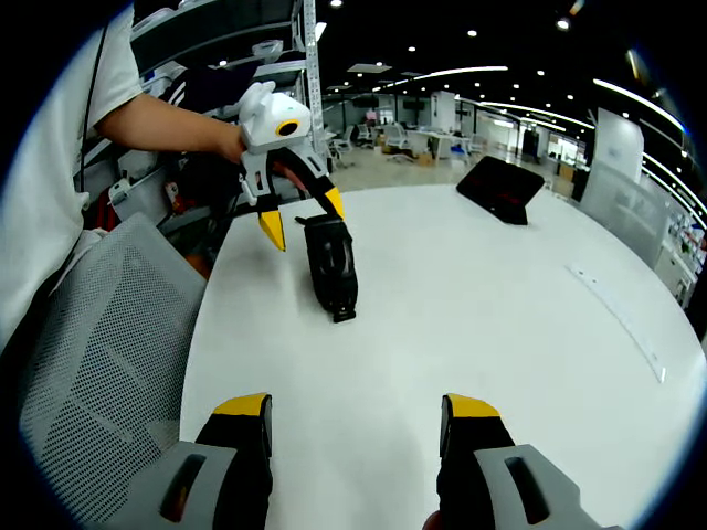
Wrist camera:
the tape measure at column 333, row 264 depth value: 227 millimetres
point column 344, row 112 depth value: 4598 millimetres
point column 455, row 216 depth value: 417 millimetres
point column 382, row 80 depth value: 4110 millimetres
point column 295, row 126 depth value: 219 millimetres
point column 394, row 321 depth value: 230 millimetres
